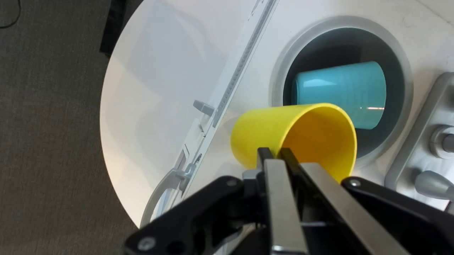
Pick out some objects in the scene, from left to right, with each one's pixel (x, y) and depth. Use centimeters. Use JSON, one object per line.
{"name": "gray round sink", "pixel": [341, 40], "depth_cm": 28.1}
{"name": "light blue cup", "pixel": [359, 89], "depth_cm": 26.7}

